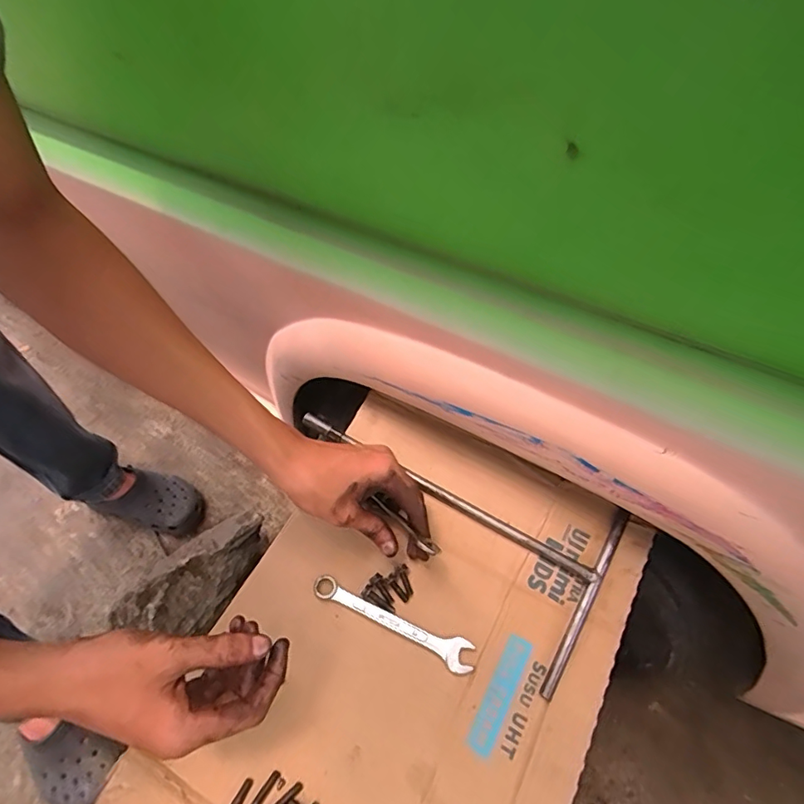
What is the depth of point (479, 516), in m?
0.44
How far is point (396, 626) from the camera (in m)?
0.41
